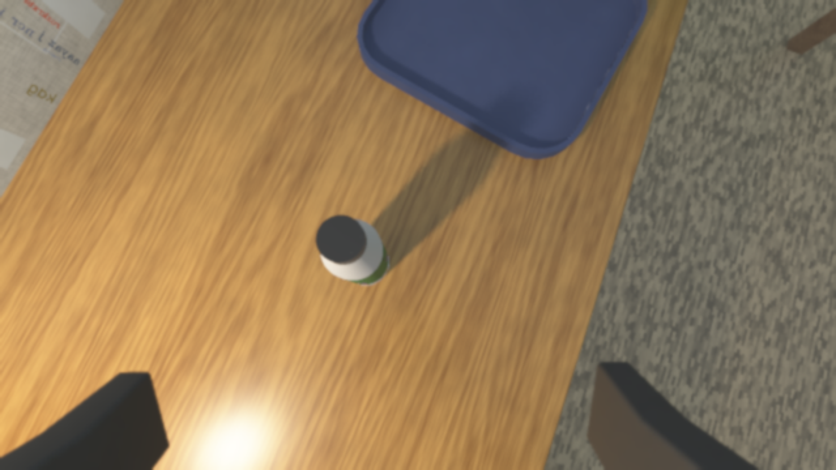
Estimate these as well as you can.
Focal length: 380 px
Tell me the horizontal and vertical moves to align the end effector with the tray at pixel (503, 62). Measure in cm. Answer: 10.6 cm to the right / 12.2 cm up
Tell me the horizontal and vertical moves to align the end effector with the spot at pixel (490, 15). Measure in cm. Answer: 9.4 cm to the right / 17.2 cm up
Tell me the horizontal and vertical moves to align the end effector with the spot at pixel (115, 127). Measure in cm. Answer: 29.6 cm to the left / 5.6 cm up
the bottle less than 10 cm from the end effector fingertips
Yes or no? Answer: no
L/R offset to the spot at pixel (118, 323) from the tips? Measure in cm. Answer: 26.8 cm to the left
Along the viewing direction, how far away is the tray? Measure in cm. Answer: 40.7 cm
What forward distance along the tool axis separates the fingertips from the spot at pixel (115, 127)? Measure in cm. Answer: 33.3 cm
